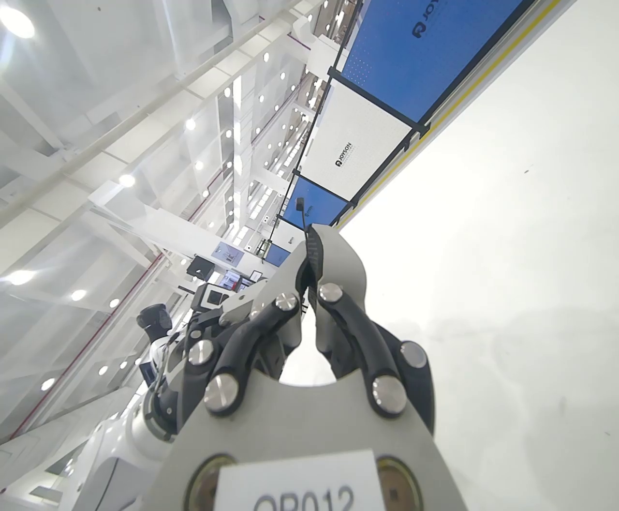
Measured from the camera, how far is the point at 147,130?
12.746 ft

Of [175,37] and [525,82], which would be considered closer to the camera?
[525,82]

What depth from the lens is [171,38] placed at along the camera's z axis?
392.5 centimetres

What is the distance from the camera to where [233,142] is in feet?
19.444

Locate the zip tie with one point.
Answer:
[300, 205]

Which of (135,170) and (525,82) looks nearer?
(525,82)

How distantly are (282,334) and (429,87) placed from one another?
242.4 centimetres

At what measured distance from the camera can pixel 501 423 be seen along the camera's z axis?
127 millimetres

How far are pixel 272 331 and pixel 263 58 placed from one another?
23.680 feet

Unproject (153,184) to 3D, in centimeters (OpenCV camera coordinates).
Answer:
(-336.6, -124.6, 451.2)

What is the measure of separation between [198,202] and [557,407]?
678.0 cm

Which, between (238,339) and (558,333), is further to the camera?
(558,333)

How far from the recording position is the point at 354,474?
0.145 feet

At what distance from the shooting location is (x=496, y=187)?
21.8 cm

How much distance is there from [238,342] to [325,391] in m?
0.031

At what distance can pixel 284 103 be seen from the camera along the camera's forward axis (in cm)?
640.6

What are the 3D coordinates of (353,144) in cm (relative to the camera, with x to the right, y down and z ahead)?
(46.6, -113.0, 250.3)

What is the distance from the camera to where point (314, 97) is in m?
6.396
